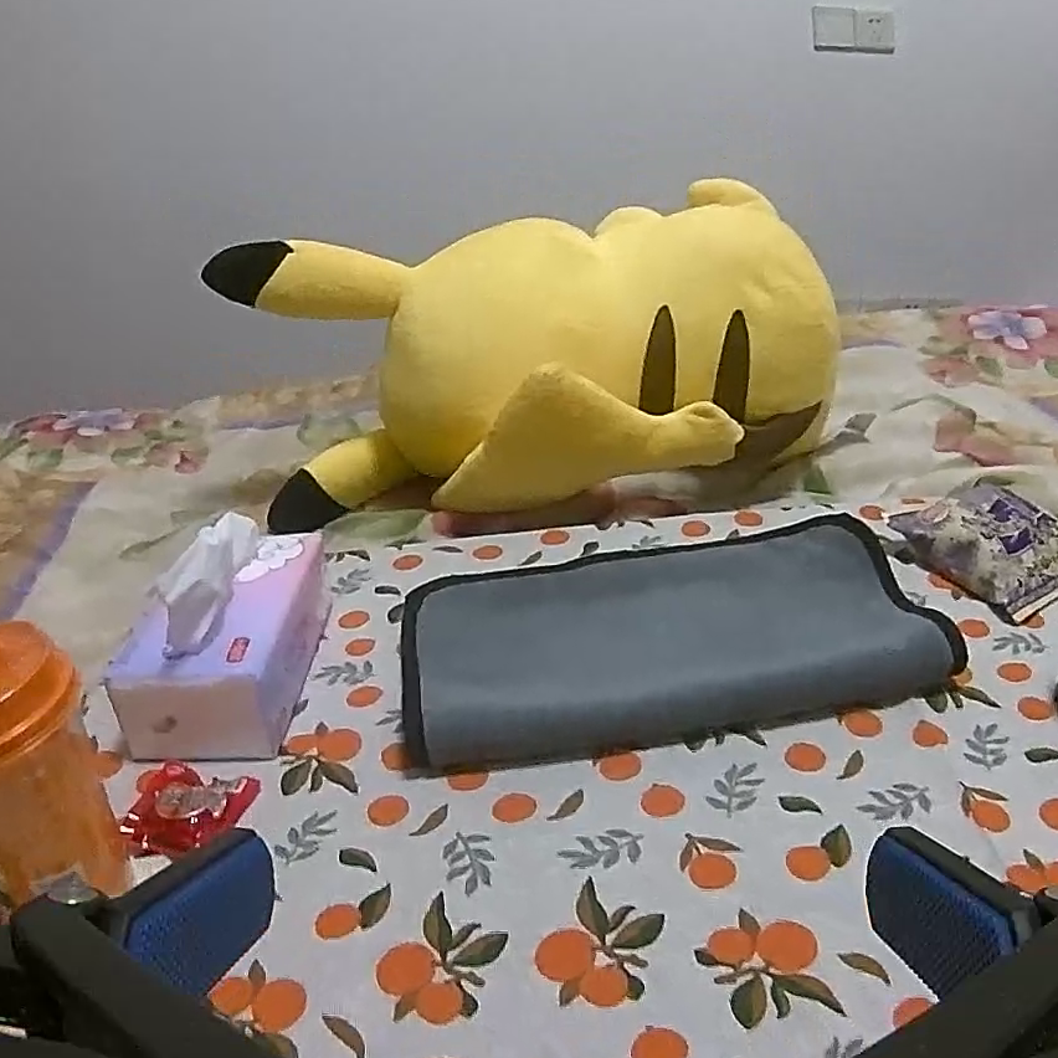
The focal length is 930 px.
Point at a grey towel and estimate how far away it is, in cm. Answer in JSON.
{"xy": [661, 645], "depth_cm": 51.9}
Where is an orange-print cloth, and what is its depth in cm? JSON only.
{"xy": [632, 920], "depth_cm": 37.1}
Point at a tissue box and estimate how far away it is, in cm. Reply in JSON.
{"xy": [226, 702], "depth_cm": 45.2}
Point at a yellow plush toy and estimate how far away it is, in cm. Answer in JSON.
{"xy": [688, 314], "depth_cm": 70.1}
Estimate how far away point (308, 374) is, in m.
1.76
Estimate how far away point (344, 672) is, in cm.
54.0
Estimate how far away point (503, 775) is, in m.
0.45
